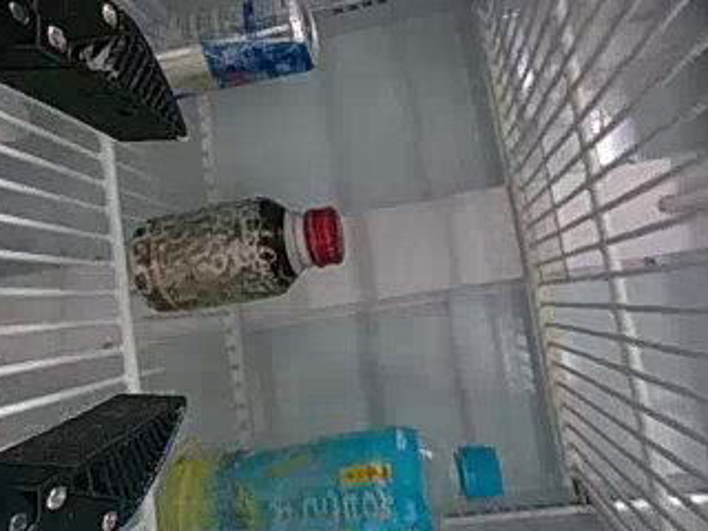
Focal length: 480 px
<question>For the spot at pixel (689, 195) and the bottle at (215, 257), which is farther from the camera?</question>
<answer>the spot at pixel (689, 195)</answer>
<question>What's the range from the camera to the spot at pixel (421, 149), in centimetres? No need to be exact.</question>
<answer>46 cm</answer>
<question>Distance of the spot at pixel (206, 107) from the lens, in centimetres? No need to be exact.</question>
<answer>48 cm</answer>
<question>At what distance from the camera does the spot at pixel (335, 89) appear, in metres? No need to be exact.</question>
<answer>0.47 m</answer>
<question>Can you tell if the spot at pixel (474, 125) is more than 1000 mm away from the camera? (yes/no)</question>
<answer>no</answer>
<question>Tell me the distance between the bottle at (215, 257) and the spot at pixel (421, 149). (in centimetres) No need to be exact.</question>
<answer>25 cm</answer>
